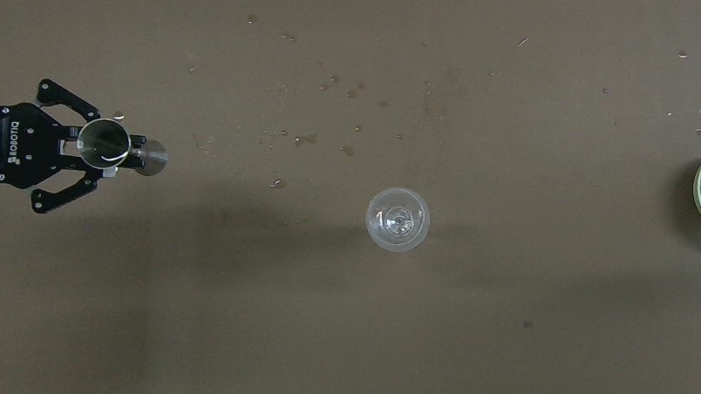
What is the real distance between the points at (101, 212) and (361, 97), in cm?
40.3
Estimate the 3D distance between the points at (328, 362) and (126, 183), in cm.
38.1
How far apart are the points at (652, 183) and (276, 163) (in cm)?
53.8
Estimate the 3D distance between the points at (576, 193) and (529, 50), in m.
0.220
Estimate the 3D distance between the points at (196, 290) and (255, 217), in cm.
13.0
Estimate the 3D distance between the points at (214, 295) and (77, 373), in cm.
20.9
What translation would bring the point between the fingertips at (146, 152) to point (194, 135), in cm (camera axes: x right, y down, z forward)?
-3.7, -3.3, 23.8
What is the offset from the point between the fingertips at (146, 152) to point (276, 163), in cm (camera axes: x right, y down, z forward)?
8.2, 0.8, 23.3
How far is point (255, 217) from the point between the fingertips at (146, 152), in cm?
24.8
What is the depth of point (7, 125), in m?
0.565
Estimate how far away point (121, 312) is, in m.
0.834
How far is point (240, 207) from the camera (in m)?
0.852
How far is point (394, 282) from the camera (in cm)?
84.1
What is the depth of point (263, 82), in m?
0.876
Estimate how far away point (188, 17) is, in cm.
88.3
